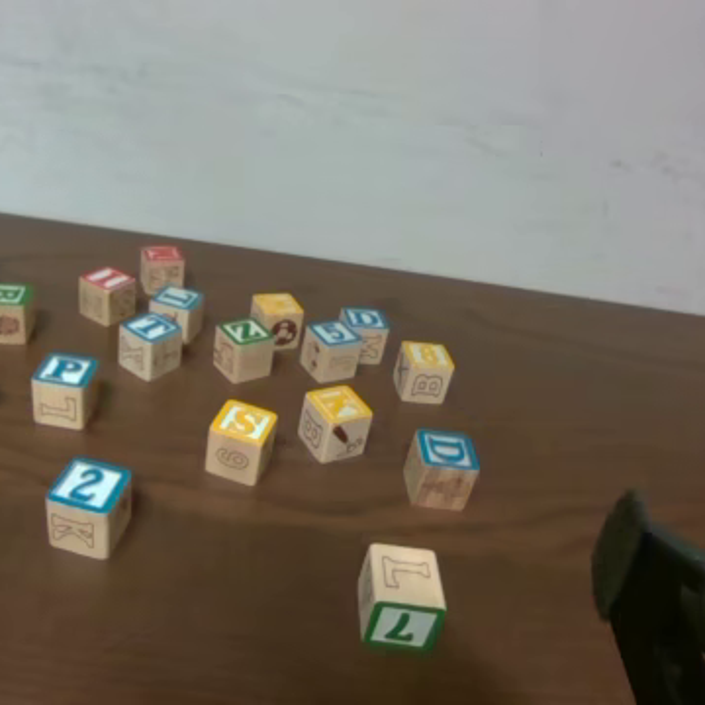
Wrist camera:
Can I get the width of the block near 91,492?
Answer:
3.9 centimeters
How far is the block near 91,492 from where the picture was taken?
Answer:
28.3 centimeters
